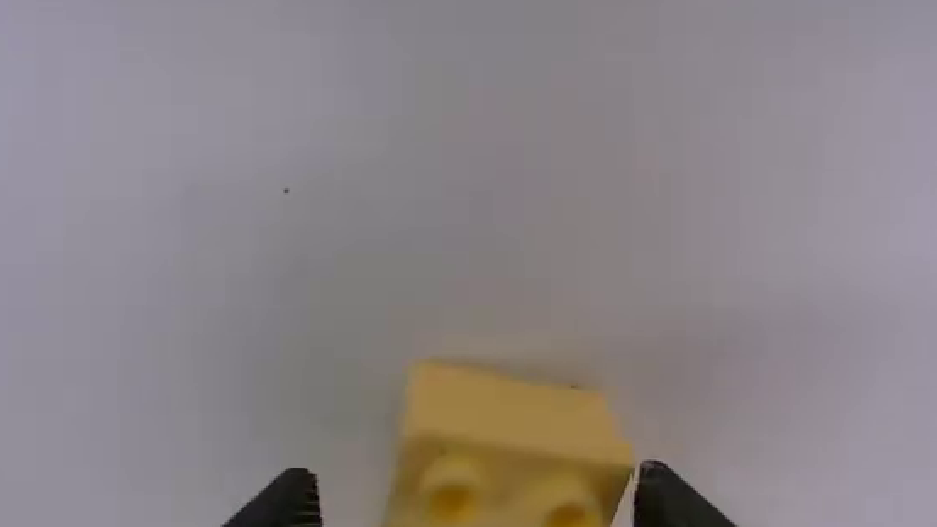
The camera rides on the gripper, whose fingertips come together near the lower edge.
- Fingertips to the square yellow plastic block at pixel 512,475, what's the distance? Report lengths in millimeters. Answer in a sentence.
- Right now, the square yellow plastic block at pixel 512,475 is 13mm from the gripper tips.
